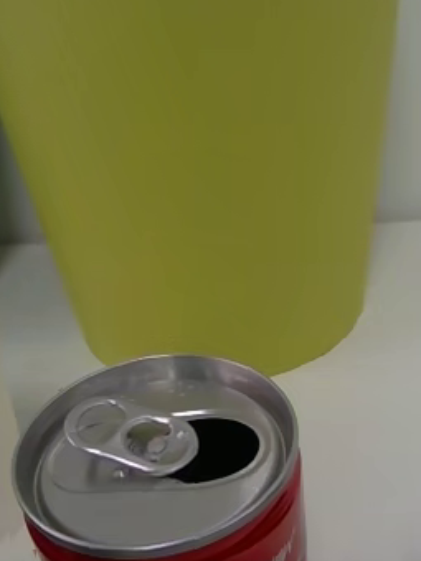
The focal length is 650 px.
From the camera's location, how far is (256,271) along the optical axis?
0.274 m

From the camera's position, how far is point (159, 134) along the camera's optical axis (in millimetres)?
239

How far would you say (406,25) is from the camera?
38.6 centimetres

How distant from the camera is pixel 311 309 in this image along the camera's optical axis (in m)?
0.297

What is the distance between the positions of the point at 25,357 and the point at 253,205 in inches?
6.25

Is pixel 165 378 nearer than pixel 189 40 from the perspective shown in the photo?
Yes

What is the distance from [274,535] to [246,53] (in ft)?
0.553

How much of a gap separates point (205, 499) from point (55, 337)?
0.267 meters

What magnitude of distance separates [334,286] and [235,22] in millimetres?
130

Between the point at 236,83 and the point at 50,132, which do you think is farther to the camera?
the point at 50,132

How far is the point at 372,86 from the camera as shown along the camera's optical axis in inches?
10.27

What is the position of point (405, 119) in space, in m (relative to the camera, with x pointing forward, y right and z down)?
(0.411, 0.121, -0.100)

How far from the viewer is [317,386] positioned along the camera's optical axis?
0.293 meters

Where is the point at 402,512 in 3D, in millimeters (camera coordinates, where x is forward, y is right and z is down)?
(223, 68, 83)

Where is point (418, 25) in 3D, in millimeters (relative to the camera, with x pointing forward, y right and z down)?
(385, 120, -147)

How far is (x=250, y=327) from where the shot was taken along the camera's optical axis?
28.9 cm

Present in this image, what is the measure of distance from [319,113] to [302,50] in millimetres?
25

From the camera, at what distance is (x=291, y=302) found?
28.8 cm

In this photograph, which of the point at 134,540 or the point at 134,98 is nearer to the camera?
the point at 134,540

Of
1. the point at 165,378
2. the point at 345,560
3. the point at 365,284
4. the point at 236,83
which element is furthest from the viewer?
the point at 365,284

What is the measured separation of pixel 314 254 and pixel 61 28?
132 millimetres

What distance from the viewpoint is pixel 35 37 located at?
22.9cm

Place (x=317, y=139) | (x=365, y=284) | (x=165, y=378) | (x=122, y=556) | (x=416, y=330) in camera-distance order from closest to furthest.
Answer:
1. (x=122, y=556)
2. (x=165, y=378)
3. (x=317, y=139)
4. (x=416, y=330)
5. (x=365, y=284)
